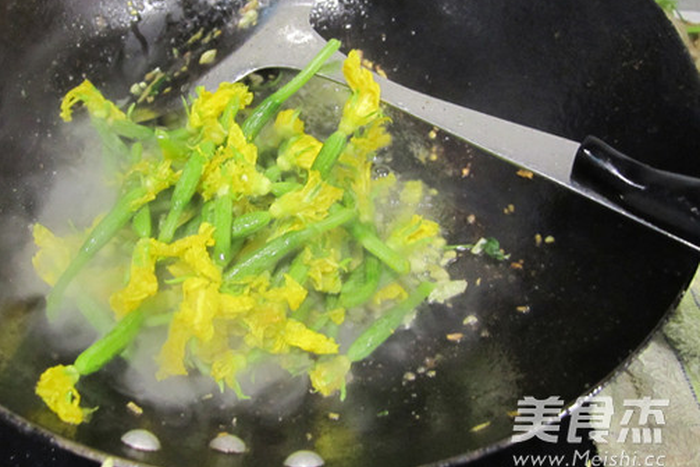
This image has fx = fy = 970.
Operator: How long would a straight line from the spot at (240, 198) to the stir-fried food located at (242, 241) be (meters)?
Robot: 0.020 metres.
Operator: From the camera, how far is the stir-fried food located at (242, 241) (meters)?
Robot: 0.445 metres.
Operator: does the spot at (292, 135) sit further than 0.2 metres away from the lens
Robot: Yes.
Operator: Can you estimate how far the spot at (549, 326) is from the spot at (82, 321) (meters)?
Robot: 0.205 metres.
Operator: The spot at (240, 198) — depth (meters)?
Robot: 0.444 metres.
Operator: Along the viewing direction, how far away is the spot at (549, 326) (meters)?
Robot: 0.421 metres.
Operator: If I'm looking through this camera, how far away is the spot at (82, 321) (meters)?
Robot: 0.430 metres.
